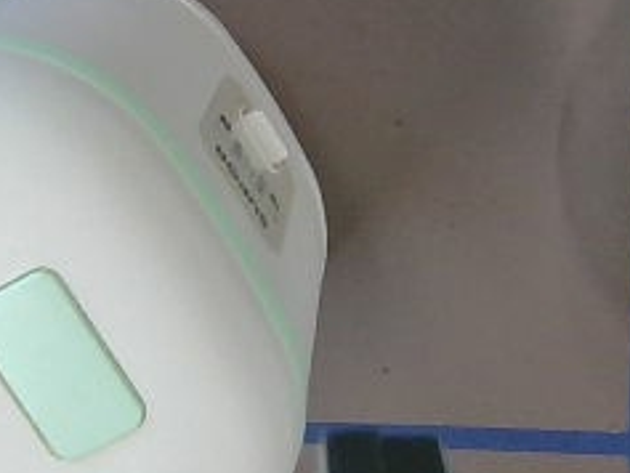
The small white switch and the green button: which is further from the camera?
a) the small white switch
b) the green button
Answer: a
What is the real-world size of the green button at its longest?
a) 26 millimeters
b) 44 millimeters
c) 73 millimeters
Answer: b
